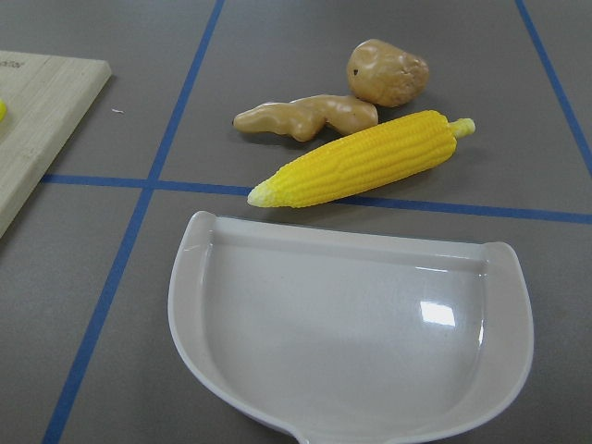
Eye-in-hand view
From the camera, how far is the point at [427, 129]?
35.2 centimetres
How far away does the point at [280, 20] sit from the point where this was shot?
53.2 centimetres
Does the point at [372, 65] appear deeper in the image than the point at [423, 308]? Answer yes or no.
yes
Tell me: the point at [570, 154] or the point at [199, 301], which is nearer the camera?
the point at [199, 301]
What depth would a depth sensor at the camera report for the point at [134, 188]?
37.2 centimetres
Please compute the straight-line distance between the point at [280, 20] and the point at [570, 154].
35.7 centimetres
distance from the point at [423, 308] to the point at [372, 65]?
21.5 centimetres
